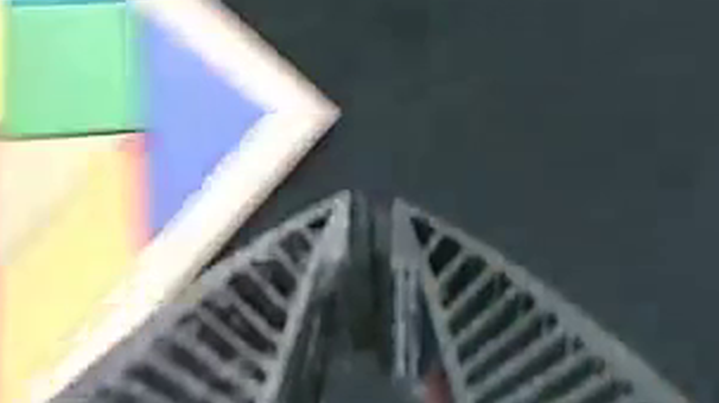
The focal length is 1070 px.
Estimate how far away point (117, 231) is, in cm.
27.0
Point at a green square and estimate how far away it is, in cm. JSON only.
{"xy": [70, 53], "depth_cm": 27.7}
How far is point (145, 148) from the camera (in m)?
0.278
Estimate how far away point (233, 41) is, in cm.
29.3
